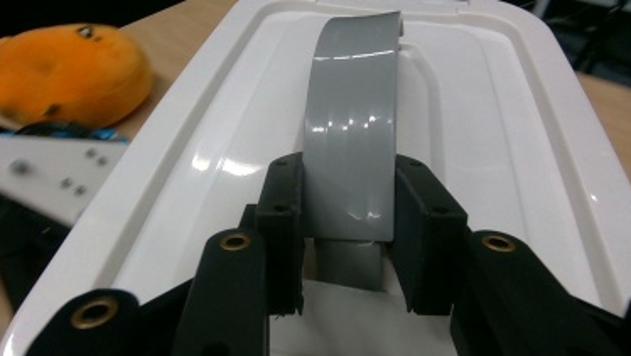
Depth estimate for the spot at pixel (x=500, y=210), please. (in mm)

122 mm

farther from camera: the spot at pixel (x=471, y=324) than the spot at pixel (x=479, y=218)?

nope

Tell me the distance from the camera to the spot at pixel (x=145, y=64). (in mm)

387 mm

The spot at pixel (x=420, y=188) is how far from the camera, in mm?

82 mm

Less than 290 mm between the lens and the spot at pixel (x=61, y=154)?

yep

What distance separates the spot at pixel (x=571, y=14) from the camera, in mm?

1781 mm

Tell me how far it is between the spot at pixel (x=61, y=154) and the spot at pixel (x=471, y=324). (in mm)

206 mm

